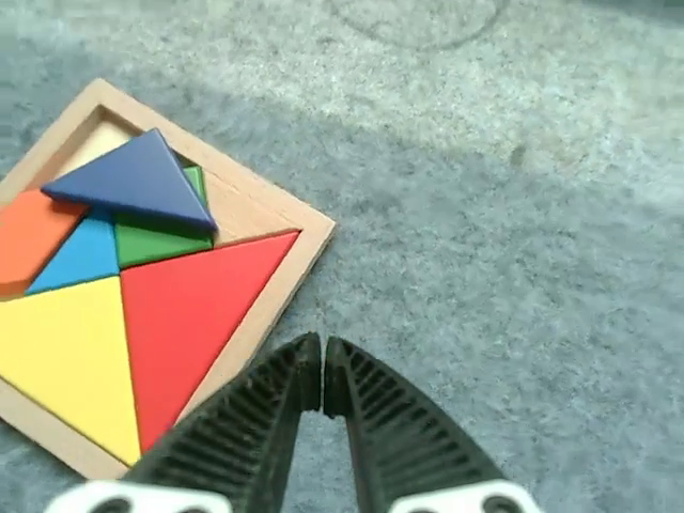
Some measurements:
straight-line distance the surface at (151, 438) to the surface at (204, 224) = 0.076 meters
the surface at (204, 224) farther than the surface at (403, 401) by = 0.077 meters
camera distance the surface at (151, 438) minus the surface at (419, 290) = -0.027 meters
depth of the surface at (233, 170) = 0.193 meters
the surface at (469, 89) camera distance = 0.220 meters
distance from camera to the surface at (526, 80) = 0.223 meters
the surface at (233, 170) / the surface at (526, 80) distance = 0.139 meters
